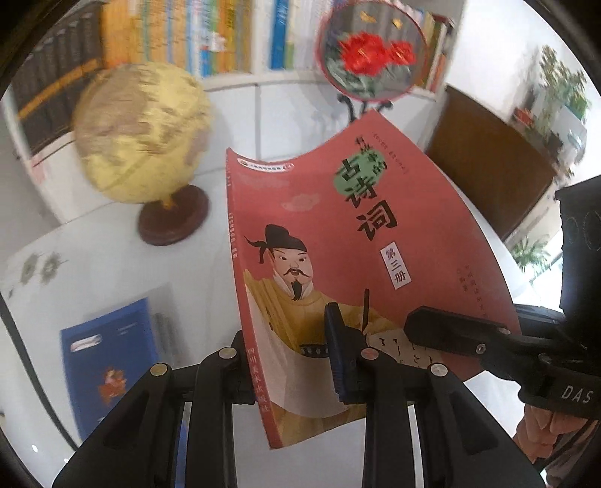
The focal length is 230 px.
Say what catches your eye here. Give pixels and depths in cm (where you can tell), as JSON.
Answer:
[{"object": "globe", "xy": [143, 131], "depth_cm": 16.5}, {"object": "red book", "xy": [338, 270]}, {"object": "bookshelf", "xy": [180, 38]}, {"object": "white worktop", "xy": [94, 270]}, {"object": "blue book", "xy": [109, 364]}]

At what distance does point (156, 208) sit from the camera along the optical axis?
34.0cm

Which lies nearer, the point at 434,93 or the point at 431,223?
the point at 431,223

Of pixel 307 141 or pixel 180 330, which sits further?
pixel 307 141

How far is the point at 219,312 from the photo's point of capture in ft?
0.903

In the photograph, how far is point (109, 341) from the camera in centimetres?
20.6

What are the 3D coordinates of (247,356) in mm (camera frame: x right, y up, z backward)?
(-19, -39, -78)

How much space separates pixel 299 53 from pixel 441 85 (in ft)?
1.325

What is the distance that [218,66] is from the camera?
1.003ft

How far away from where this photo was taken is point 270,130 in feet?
1.375

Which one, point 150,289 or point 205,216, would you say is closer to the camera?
point 150,289

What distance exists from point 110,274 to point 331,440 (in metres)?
0.390

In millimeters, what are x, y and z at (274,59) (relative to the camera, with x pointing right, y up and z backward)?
(-44, 365, -328)

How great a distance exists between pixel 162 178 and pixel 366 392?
264 mm

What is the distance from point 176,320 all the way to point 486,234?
2.077 ft

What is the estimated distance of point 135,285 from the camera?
0.913 feet

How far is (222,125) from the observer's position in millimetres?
371

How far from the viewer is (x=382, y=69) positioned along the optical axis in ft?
0.961
